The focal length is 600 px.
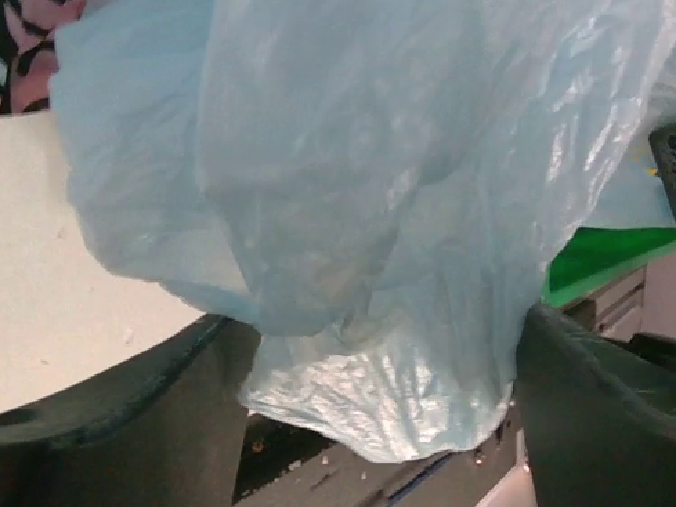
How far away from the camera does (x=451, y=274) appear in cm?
13.3

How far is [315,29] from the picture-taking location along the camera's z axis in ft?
0.401

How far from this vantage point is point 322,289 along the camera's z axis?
0.133m

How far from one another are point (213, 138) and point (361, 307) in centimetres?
4.9

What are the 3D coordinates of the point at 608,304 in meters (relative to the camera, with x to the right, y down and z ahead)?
(0.298, 0.056, 0.631)

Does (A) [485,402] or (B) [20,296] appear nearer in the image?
(A) [485,402]

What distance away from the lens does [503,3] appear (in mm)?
116

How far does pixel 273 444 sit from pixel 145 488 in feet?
0.668

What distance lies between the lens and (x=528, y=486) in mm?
523

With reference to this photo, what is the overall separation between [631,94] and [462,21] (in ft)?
0.132

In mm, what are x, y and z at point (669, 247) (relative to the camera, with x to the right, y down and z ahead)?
(328, -5, 561)

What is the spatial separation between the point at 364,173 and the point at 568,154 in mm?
44

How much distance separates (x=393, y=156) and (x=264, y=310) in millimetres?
44

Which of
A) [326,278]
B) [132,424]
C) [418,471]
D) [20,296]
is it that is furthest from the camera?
[418,471]

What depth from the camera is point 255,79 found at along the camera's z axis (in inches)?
4.96

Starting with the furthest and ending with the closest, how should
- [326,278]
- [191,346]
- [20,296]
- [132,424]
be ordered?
1. [20,296]
2. [326,278]
3. [191,346]
4. [132,424]

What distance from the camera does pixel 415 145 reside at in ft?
0.410

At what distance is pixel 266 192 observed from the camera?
0.130m

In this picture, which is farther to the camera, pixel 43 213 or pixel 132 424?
pixel 43 213

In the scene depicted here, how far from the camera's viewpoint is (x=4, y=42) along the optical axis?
167 mm

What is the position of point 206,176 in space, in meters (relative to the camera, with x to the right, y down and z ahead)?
(-0.028, -0.017, 0.132)

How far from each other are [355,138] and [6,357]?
13.1 cm

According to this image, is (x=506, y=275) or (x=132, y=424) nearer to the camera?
(x=132, y=424)
